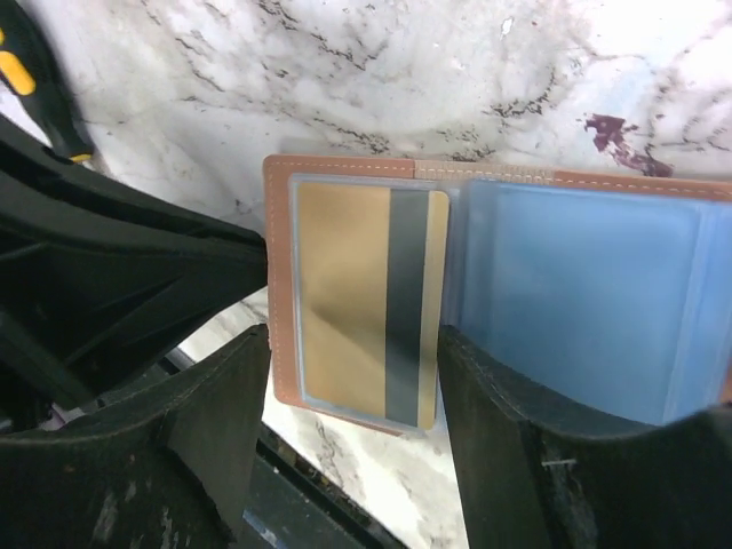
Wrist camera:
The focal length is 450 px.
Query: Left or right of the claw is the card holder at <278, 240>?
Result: Left
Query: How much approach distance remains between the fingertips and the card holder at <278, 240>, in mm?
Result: 36 mm
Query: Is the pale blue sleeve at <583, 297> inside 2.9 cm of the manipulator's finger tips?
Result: No
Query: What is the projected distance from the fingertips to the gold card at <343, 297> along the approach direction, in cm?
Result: 1.7 cm
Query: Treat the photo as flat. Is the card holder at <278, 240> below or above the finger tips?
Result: Above
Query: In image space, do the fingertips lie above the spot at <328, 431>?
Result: Yes
